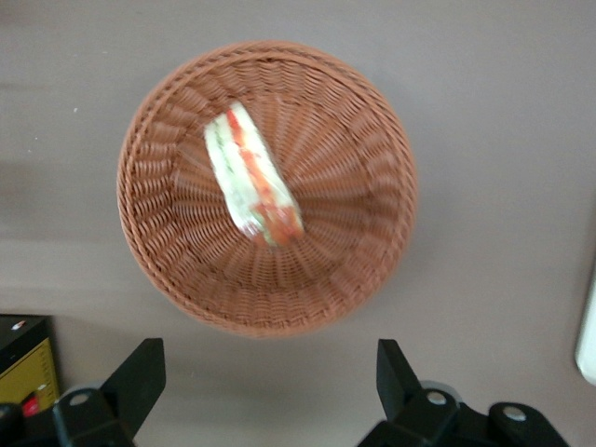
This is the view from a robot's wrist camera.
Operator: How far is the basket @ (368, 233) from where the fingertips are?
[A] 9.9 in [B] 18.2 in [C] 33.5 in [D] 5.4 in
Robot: A
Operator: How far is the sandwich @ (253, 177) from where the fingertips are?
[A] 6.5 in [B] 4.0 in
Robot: A
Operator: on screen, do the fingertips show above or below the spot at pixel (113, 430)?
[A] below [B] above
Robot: B
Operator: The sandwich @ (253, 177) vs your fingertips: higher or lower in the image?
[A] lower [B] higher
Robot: B
